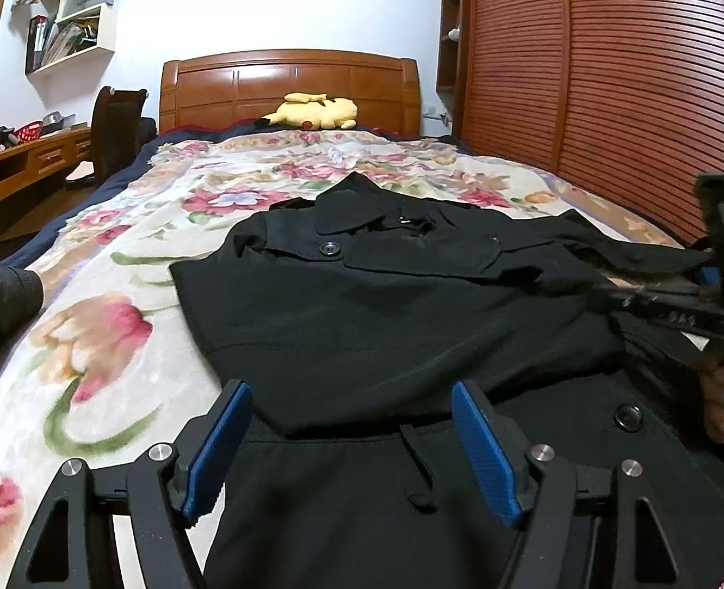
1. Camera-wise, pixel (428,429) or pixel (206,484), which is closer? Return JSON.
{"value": "pixel (206,484)"}
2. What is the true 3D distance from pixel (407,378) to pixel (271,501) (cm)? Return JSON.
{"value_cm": 10.9}
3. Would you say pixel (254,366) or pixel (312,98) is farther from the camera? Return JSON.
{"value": "pixel (312,98)"}
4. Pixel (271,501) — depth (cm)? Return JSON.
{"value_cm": 13.6}
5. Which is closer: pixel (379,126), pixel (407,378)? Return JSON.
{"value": "pixel (407,378)"}
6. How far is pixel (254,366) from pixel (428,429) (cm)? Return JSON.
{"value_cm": 11.7}
